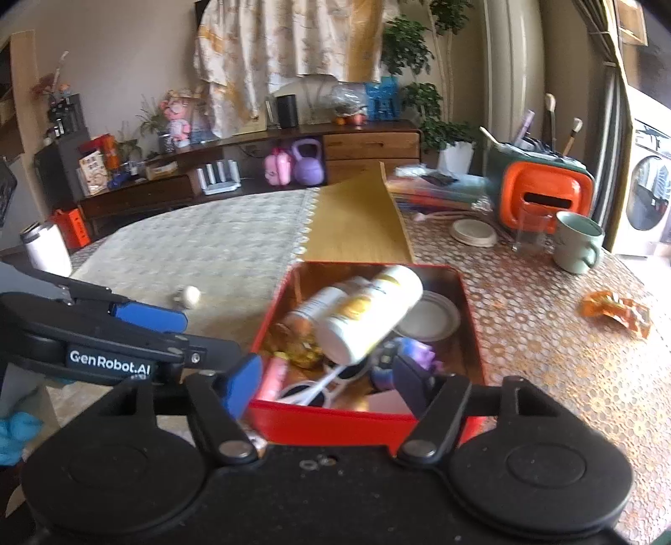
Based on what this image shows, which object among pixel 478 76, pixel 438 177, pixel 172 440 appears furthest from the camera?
pixel 478 76

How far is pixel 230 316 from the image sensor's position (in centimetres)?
37.9

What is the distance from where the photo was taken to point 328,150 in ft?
5.119

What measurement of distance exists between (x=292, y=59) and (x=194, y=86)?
70.1cm

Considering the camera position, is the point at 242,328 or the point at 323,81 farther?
the point at 323,81

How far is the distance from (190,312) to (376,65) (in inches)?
64.02

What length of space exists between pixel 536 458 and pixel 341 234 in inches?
19.57

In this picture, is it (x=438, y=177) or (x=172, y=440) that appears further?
(x=438, y=177)

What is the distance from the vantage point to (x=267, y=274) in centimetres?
44.7

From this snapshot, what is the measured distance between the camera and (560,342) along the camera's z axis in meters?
0.288

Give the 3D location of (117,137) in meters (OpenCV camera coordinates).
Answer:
(-1.684, -1.183, 1.852)

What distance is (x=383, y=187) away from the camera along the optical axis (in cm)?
58.5

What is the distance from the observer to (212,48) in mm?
1362

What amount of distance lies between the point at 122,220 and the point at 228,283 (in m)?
2.175

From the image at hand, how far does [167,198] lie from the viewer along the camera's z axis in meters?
1.799

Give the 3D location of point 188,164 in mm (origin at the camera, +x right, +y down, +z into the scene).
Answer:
(-916, -790, 1777)

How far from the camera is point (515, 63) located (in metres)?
1.049

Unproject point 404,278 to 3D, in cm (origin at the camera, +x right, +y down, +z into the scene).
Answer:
(6.9, -0.7, 28.4)

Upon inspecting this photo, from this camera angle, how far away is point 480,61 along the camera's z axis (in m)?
1.250

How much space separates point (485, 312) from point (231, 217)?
1.710 ft

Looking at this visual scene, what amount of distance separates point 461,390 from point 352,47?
1.894m

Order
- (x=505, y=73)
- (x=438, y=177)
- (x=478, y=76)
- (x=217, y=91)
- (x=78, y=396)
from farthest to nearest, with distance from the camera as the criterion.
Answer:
(x=217, y=91) > (x=478, y=76) > (x=505, y=73) > (x=438, y=177) > (x=78, y=396)

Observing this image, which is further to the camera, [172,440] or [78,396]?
[78,396]
